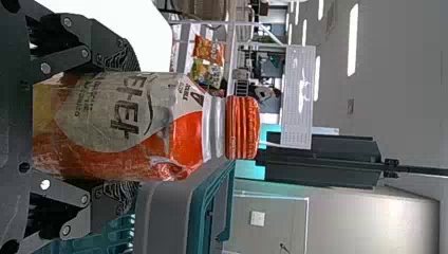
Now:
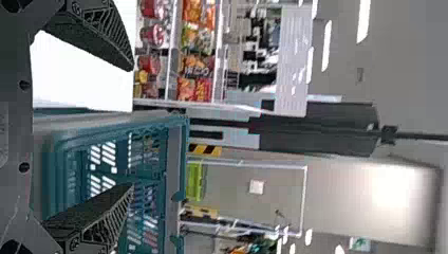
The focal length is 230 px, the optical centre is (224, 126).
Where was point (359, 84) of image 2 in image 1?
[351, 116]
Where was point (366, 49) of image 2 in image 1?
[355, 82]
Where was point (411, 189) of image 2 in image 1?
[411, 222]
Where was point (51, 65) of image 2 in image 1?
hidden
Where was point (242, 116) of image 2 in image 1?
hidden
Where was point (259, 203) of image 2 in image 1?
[261, 236]
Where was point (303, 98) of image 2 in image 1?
[308, 132]
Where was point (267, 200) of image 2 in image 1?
[270, 233]
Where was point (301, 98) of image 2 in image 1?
[306, 132]
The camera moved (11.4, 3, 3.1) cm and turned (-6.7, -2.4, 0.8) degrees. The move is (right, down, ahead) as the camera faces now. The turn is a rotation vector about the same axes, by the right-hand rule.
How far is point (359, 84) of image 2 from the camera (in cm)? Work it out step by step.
Same point in image 1: (351, 116)
Lens distortion: small
Without the rotation = (351, 116) rotated by (6.7, 2.4, -0.8) degrees = (365, 86)
Parallax in x = 365 − 359 = 6 px, too small to triangulate
Depth ≈ 374.2 cm
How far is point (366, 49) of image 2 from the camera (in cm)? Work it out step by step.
Same point in image 1: (355, 82)
Lens distortion: small
Without the rotation = (355, 82) rotated by (6.7, 2.4, -0.8) degrees = (372, 50)
Parallax in x = 372 − 366 = 6 px, too small to triangulate
Depth ≈ 364.2 cm
